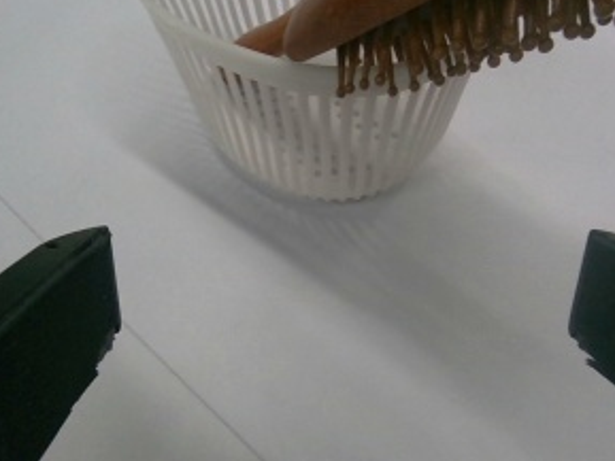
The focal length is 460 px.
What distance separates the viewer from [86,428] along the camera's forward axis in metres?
0.186

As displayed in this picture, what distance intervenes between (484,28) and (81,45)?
0.263 metres

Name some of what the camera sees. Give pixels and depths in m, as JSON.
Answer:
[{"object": "basket", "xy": [328, 126], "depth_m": 0.160}, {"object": "brush bristles", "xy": [488, 7], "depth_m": 0.094}]

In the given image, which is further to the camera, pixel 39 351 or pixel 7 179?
pixel 7 179

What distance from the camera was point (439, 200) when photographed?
0.218m

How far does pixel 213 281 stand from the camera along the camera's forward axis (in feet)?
0.684

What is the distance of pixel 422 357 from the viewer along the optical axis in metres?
0.189

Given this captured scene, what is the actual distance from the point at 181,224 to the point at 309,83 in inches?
4.40

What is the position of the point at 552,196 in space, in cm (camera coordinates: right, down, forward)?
(11.3, -1.6, 21.5)

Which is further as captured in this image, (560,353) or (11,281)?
(560,353)

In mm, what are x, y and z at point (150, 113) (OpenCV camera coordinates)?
(-87, -65, 252)

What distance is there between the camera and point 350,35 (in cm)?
11.5

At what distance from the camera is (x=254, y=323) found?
0.199 metres

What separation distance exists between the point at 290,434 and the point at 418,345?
0.203 feet

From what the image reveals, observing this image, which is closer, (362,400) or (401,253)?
(362,400)

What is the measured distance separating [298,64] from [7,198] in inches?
7.32

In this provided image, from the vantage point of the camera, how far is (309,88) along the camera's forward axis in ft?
0.458

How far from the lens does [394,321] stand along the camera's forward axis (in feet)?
0.642
